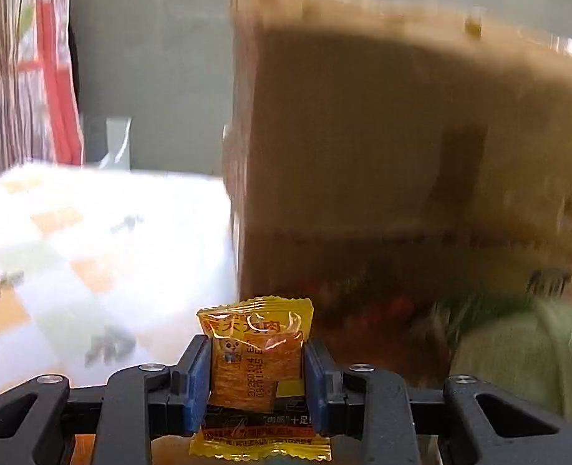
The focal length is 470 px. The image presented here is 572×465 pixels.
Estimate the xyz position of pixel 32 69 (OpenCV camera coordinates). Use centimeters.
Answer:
(-38.5, -25.3, 61.1)

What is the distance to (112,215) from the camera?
46.2 centimetres

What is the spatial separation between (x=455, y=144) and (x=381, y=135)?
46 mm

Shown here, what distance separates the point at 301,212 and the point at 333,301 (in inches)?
2.38

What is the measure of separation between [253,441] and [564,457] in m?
0.098

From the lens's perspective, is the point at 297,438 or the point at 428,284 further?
the point at 428,284

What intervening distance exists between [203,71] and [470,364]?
138.6 cm

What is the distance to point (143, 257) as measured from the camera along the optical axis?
40.3 centimetres

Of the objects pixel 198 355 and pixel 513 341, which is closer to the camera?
pixel 198 355

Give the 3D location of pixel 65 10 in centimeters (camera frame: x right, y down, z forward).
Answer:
(-37.8, -39.1, 68.3)

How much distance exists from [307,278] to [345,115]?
10.6 centimetres

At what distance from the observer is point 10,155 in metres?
0.590

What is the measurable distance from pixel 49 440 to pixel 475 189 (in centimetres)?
26.3

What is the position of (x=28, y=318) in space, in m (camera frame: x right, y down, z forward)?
(-0.197, 0.066, 0.316)

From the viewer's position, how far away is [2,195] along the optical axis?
0.476 metres

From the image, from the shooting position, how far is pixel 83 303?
34.2cm

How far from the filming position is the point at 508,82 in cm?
23.6

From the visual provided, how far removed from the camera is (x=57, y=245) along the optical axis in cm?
40.3

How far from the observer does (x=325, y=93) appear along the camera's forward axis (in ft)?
0.774

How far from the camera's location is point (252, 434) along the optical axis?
13.7cm

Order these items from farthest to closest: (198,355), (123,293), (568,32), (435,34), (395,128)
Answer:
(568,32) > (123,293) > (395,128) > (435,34) > (198,355)

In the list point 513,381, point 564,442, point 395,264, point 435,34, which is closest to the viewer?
point 564,442
